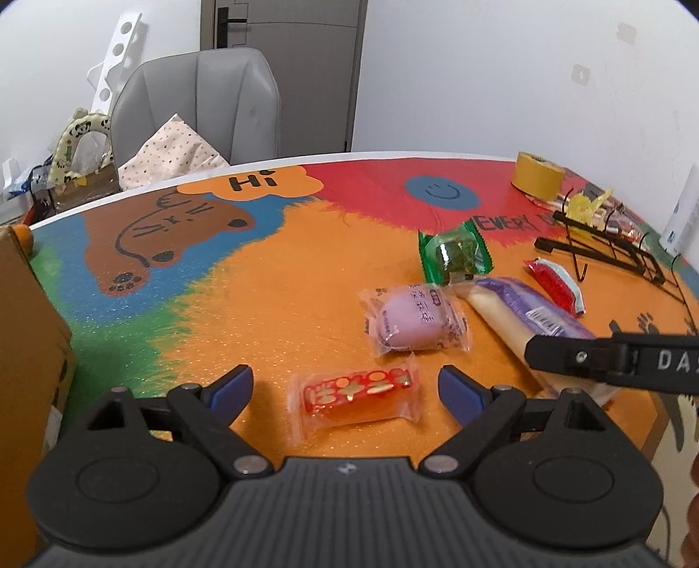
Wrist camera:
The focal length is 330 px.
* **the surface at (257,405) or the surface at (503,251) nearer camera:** The surface at (257,405)
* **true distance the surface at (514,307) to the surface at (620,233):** 0.381 m
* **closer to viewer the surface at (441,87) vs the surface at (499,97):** The surface at (499,97)
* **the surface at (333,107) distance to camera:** 1.684 m
